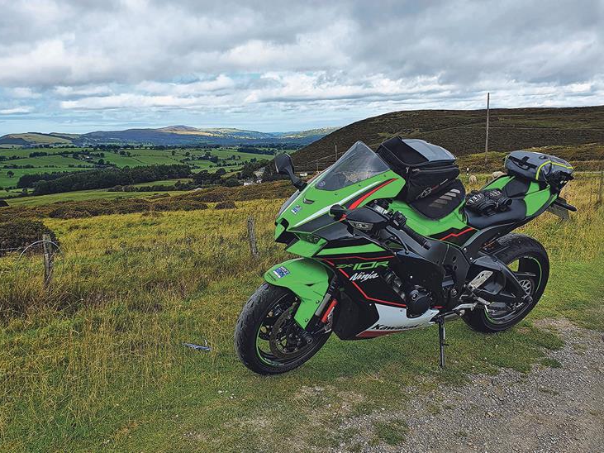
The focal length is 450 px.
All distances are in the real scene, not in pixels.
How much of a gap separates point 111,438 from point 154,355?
49.5 inches

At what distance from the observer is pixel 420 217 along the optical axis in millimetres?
4061

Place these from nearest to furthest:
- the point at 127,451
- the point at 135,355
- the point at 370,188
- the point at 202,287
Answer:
the point at 127,451
the point at 370,188
the point at 135,355
the point at 202,287

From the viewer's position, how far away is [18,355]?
4.57 m

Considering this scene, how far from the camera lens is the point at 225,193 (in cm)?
4695

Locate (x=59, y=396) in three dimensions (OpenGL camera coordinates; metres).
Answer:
(-2.04, -1.43, -3.79)

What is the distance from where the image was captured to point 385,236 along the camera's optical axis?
370cm

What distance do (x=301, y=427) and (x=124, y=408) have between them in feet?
4.73

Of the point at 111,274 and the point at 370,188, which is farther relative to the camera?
the point at 111,274

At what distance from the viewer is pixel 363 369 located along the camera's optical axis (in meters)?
4.27

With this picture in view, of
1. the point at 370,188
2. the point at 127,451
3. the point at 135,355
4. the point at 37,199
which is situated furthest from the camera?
the point at 37,199

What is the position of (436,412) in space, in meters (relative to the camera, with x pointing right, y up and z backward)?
(1.10, -1.51, -3.62)

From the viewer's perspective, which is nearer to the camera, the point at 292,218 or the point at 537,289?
the point at 292,218

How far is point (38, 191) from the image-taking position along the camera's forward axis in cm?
7716

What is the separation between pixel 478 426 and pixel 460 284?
1311 millimetres

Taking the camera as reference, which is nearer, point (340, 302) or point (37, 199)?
point (340, 302)

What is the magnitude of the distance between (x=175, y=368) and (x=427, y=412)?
2327 millimetres

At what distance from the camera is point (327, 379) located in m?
4.12

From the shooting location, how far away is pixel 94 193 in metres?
70.8

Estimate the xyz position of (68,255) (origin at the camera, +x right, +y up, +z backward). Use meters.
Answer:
(-6.56, -0.80, -12.67)

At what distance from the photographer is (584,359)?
447 centimetres

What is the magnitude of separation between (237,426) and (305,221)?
1654 mm

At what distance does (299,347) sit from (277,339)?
11.2 inches
